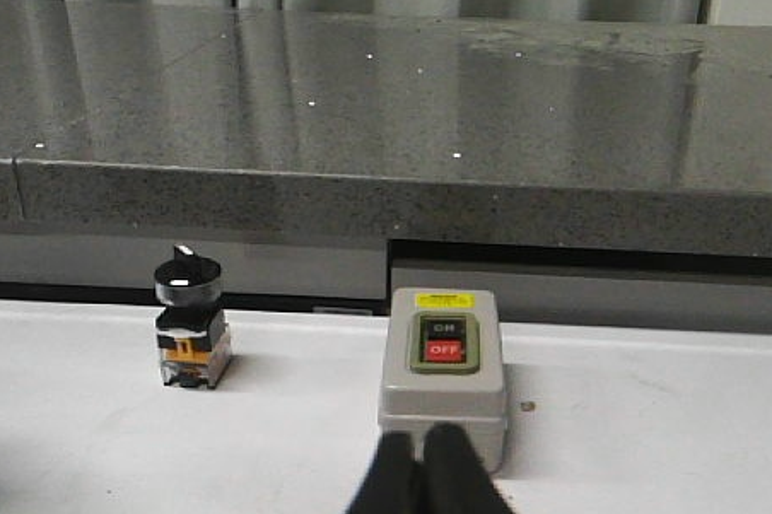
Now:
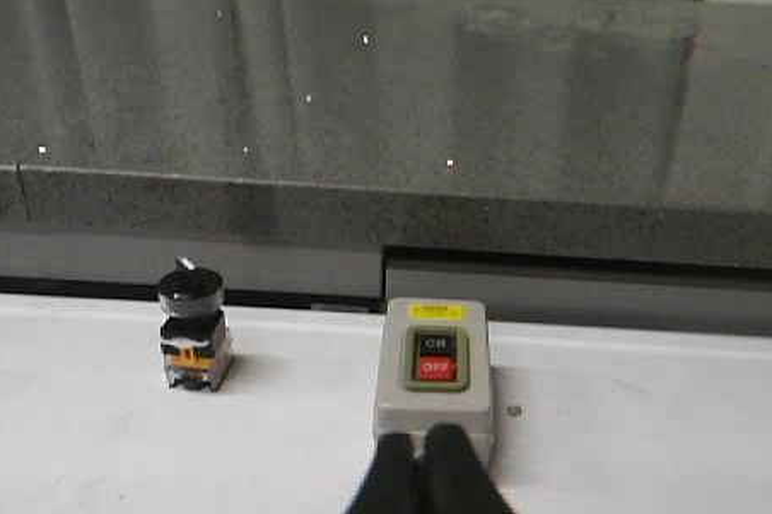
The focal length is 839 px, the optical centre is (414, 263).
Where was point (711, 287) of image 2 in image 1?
[729, 281]
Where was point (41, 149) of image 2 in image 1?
[39, 145]
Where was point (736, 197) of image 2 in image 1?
[753, 184]
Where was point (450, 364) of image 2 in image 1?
[459, 347]
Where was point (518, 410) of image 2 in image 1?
[531, 406]
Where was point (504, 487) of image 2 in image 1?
[515, 480]
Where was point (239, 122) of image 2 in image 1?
[241, 123]
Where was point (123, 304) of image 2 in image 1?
[120, 308]
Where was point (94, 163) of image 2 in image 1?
[91, 157]
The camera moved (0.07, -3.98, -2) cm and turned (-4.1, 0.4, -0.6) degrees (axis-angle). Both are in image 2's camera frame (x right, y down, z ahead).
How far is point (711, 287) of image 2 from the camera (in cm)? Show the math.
Match in image 1: (729, 281)
Lens distortion: small
With the camera's turn undone = (729, 281) rotated by (4.1, -0.4, 0.6) degrees = (723, 224)
Shift in y = 224 − 287 = -63 px
Pixels from centre = 224 − 263 = -39 px
Depth = (focal length × move down − pixels from centre × move ahead) / shift = (839 × (-3.98) − (-39) × (-2)) / (-63) = (-3339.22 − 78) / (-63) = -3417.22 / (-63) = 54.2 cm
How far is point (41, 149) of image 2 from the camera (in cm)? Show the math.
Match in image 1: (39, 145)
Lens distortion: small
With the camera's turn undone = (39, 145) rotated by (4.1, -0.4, 0.6) degrees = (29, 79)
Shift in y = 79 − 149 = -70 px
Pixels from centre = 79 − 263 = -184 px
Depth = (focal length × move down − pixels from centre × move ahead) / shift = (839 × (-3.98) − (-184) × (-2)) / (-70) = (-3339.22 − 368) / (-70) = -3707.22 / (-70) = 53.0 cm
